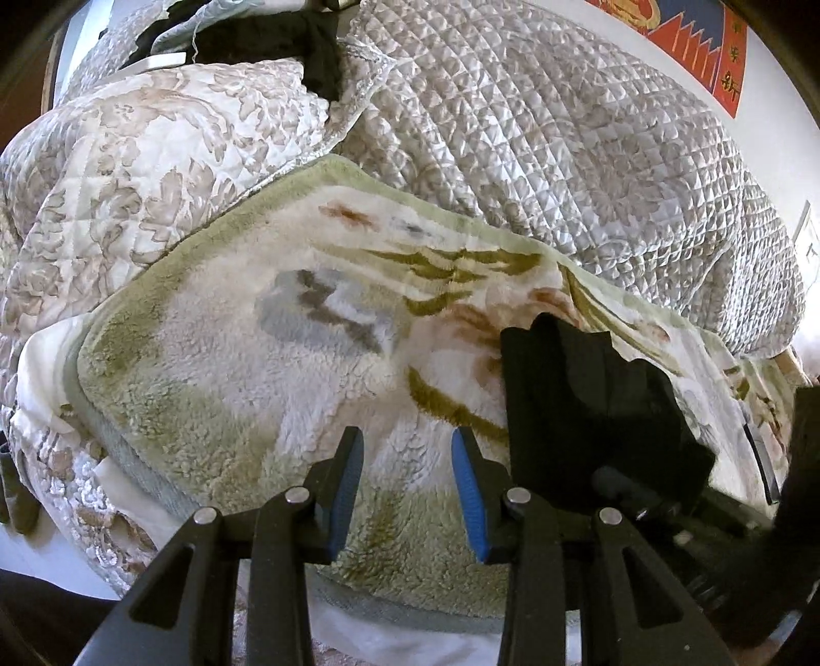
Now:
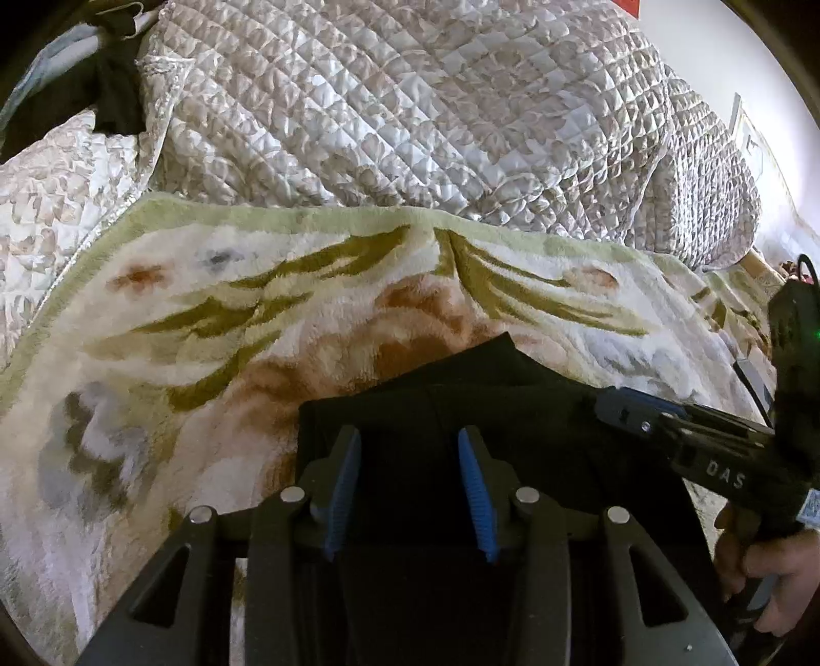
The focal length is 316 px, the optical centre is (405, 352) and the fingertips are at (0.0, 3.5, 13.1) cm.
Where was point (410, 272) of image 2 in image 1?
[547, 285]
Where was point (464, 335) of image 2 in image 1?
[581, 329]
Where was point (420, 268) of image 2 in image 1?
[553, 284]
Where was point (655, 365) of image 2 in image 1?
[685, 397]
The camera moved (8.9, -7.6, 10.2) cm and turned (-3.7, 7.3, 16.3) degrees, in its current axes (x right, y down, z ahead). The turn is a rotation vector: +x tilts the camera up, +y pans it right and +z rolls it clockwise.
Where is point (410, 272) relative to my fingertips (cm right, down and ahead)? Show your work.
Same point in image 1: (547, 285)
Lens distortion: too large to triangulate
Depth by eye ≈ 25.4 cm
Right of the camera ≈ 0.4 cm
Down from the camera ≈ -6.6 cm
Offset = (right, down, depth) - fingertips = (0.4, -6.6, 25.4) - (0.0, 3.5, 13.1) = (0.4, -10.1, 12.3) cm
Between the fingers? no
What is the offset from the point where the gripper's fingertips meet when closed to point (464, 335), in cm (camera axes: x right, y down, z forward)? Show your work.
Same point in image 1: (581, 329)
Lens distortion: too large to triangulate
Depth by eye ≈ 20.8 cm
Right of the camera = (x - centre x) × depth / focal length = (464 - 405) × 20.8 / 316 = 3.9 cm
Down from the camera = (y - centre y) × depth / focal length = (335 - 352) × 20.8 / 316 = -1.1 cm
Offset = (right, down, depth) - fingertips = (3.9, -1.1, 20.8) - (0.0, 3.5, 13.1) = (3.9, -4.6, 7.7) cm
Between the fingers? no
